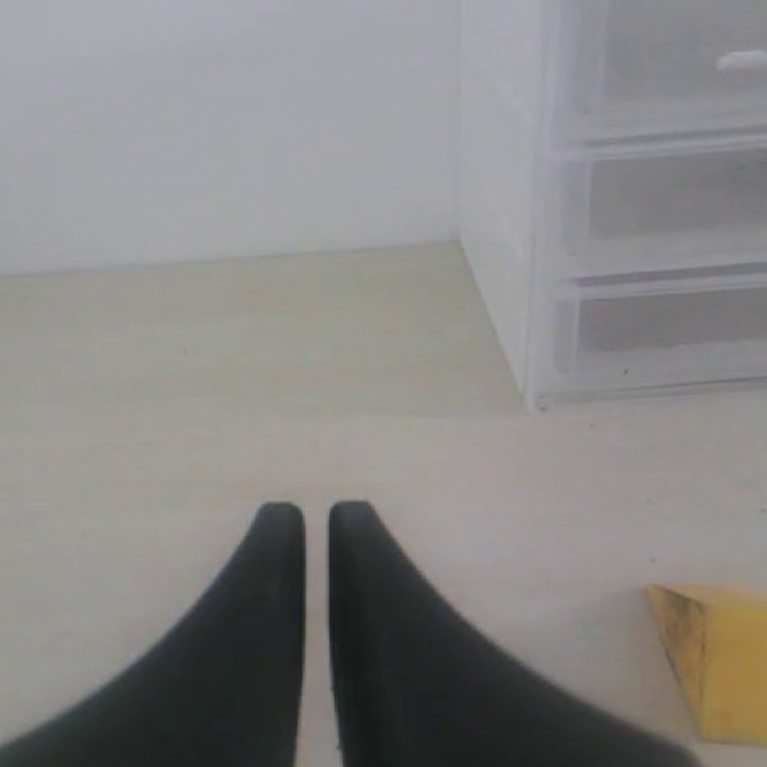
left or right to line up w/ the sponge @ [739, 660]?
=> Right.
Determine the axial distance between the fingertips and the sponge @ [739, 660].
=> 5.1 in.
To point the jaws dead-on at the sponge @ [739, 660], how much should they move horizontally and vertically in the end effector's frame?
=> 5.5 in right; 4.7 in down.
